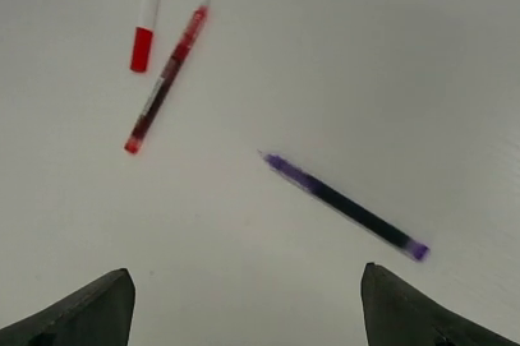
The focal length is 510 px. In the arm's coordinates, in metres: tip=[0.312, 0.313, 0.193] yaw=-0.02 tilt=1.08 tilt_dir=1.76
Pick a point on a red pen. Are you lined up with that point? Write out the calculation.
Red pen: pixel (178, 56)
Where the gripper would land, going straight down: (361, 286)
Gap right in the picture: about -0.119 m
Gap up in the picture: about 0.164 m
Picture right, in the arm's axes = (cos(yaw), sin(yaw)) = (cos(-0.02), sin(-0.02)) = (1.000, -0.020)
Picture up, in the arm's axes = (-sin(yaw), cos(yaw)) = (0.020, 1.000)
Move = gap right * picture right + gap up * picture up = -0.119 * (1.000, -0.020) + 0.164 * (0.020, 1.000) = (-0.116, 0.166) m
Goal = tip + move = (0.312, 0.313) + (-0.116, 0.166) = (0.196, 0.479) m
Length of the move = sqrt((-0.116)^2 + 0.166^2) = 0.203 m
Lined up (within 0.02 m)? 0.203 >= 0.02, so no
